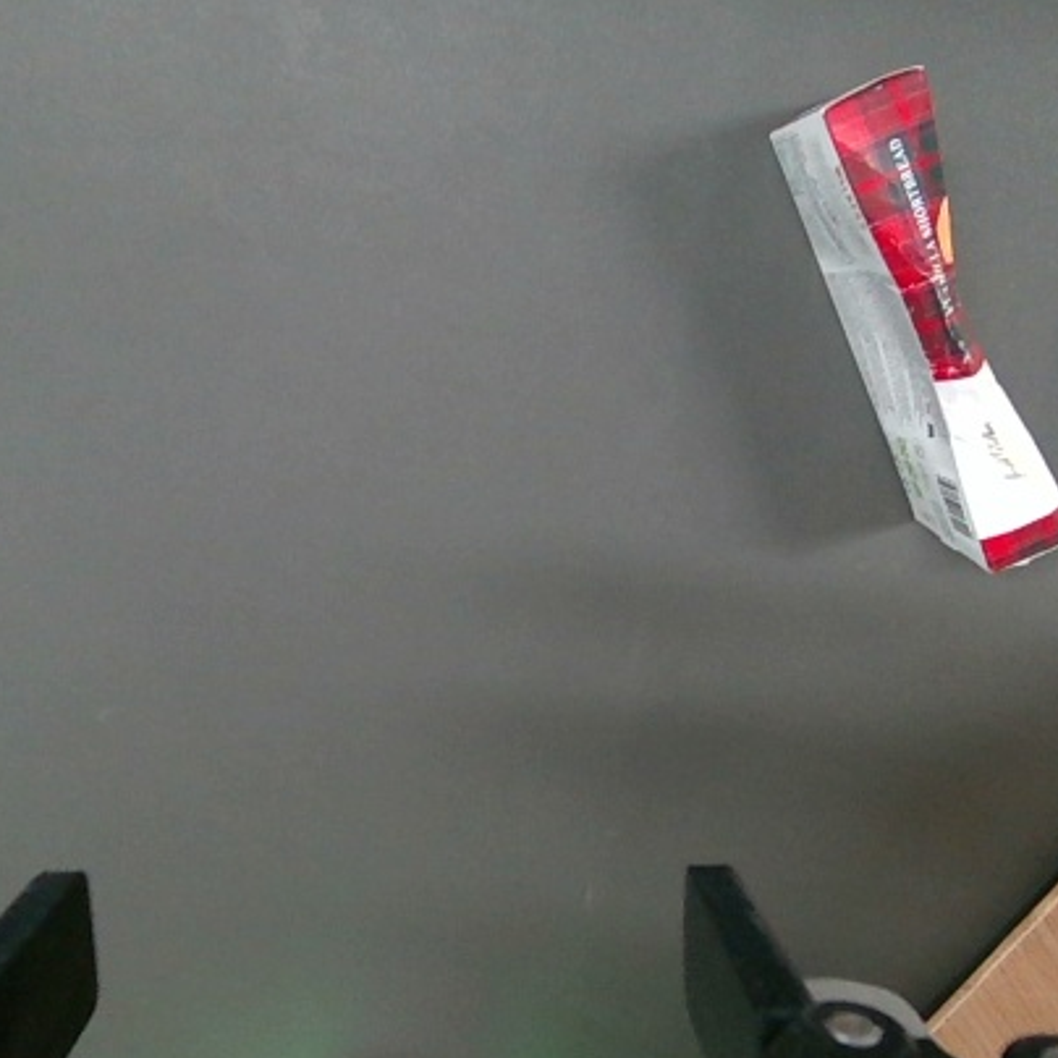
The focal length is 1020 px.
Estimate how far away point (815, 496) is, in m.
0.536
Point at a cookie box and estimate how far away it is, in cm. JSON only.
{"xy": [920, 318], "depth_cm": 40.9}
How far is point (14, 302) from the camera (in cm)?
53.6
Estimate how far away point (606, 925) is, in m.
0.615
